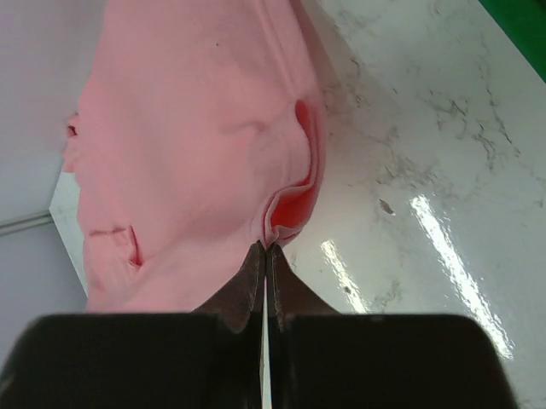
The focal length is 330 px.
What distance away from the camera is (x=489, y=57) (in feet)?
0.550

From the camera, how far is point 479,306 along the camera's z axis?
0.666 feet

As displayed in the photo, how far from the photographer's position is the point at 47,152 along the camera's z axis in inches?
24.03

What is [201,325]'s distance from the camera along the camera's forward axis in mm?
34

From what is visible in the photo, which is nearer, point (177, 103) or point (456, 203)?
point (456, 203)

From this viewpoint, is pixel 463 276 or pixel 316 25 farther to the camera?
pixel 316 25

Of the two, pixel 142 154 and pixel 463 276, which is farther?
pixel 142 154

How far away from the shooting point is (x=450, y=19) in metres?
0.174

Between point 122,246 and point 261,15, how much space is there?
392 millimetres

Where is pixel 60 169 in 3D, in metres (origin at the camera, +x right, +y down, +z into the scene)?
(-0.440, -0.074, 0.691)

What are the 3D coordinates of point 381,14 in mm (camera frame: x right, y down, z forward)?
(66, -113, 196)

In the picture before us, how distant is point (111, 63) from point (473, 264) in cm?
40.3

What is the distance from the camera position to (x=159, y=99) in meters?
0.331

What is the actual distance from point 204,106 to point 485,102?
20.8cm

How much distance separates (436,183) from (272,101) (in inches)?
4.85

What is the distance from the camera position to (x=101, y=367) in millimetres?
31

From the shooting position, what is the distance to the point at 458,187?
0.193m

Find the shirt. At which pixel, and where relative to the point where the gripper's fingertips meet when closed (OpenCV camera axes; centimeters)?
(197,145), offset (-6.7, -7.6, 16.1)
